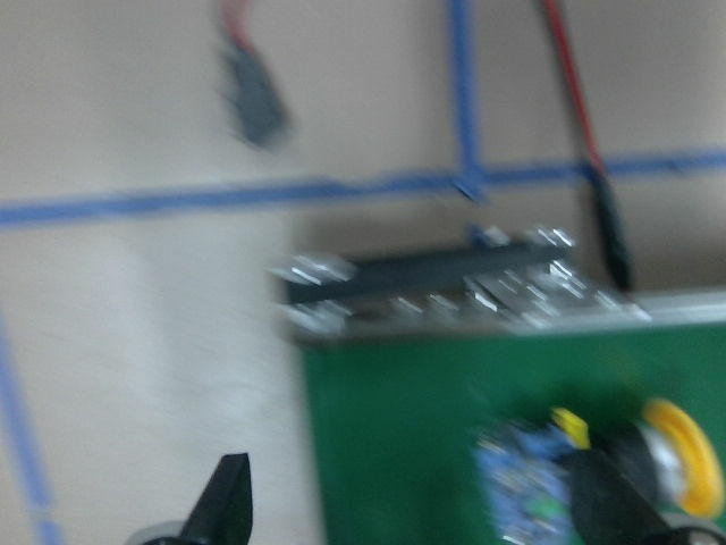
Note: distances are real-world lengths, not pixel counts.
<question>Any idea how far pixel [132, 168] is from pixel [481, 487]? Tell me briefly.</question>
<answer>Approximately 0.201 m.</answer>
<question>So how far away from us is pixel [293, 49] in this picture? Tell me briefly.</question>
<answer>Estimated at 0.226 m.</answer>
<question>Less than 0.1 m between the lens and pixel [504, 345]? Answer yes or no.</question>
<answer>No.</answer>
<question>Any idea how far pixel [174, 74] is from pixel [293, 49]? Tell me briefly.</question>
<answer>Looks like 0.052 m.</answer>
<question>What distance is pixel [132, 168] from the camera at? Tell me briefly.</question>
<answer>I'd say 0.234 m.</answer>
